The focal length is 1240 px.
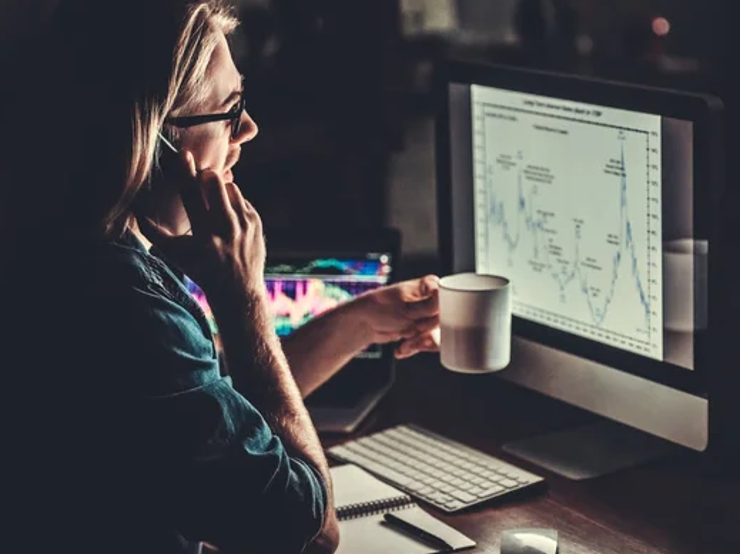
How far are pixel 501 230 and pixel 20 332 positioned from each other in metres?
0.74

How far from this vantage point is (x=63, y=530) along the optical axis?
3.96 ft

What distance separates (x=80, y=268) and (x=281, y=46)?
181cm

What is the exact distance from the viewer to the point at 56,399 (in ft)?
3.89

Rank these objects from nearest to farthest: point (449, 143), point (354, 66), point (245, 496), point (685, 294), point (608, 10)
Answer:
point (245, 496) → point (685, 294) → point (449, 143) → point (354, 66) → point (608, 10)

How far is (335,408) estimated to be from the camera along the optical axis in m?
1.83

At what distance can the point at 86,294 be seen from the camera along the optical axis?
3.92 feet

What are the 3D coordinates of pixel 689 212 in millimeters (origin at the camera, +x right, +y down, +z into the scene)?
(366, -74, 1415)

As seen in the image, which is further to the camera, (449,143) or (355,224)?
(355,224)

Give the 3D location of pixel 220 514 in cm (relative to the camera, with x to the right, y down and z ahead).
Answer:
(-15, 23, 120)

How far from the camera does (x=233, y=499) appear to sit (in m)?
1.20

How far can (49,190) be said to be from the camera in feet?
4.05

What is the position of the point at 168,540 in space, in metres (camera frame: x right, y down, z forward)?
(-0.20, 0.27, 1.25)

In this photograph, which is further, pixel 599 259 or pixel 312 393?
pixel 312 393

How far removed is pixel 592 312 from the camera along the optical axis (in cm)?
159

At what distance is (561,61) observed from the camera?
3.93 meters

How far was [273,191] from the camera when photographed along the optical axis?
2790 millimetres

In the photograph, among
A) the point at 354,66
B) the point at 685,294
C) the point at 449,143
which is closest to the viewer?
the point at 685,294

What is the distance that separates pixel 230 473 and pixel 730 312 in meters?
1.28

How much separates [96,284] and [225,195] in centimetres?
21

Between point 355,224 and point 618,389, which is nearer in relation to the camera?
point 618,389

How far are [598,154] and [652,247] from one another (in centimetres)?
14

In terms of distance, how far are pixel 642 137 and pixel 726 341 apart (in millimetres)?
260
